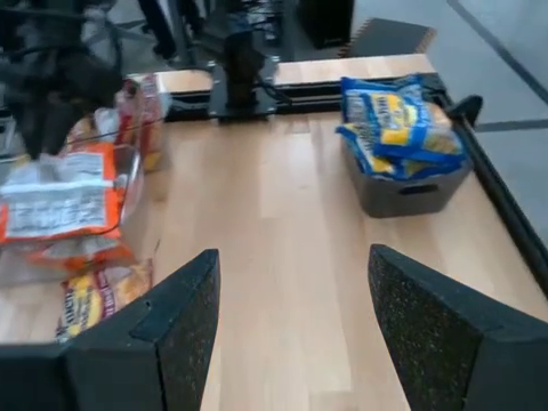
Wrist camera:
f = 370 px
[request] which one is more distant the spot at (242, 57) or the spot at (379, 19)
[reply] spot at (379, 19)
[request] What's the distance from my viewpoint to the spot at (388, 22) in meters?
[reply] 2.860
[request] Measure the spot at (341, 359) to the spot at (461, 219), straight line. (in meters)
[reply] 0.268
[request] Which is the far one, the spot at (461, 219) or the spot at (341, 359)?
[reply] spot at (461, 219)
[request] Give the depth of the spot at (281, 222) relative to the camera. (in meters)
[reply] 0.538
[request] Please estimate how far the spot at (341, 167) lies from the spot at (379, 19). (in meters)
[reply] 2.749
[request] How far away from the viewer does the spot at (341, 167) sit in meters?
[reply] 0.608
